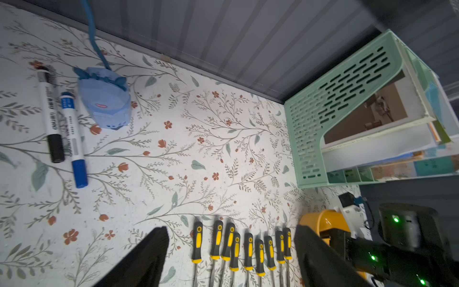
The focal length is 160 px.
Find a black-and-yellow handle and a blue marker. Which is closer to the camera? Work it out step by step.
Black-and-yellow handle: pixel (196, 259), depth ≈ 27.6 cm
Blue marker: pixel (67, 98), depth ≈ 24.6 cm
Comparison: 24.6 < 27.6
Closer: blue marker
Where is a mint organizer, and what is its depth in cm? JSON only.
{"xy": [319, 107], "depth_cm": 41.5}
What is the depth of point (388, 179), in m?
0.490
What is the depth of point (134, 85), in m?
0.316
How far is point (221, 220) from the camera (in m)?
0.325
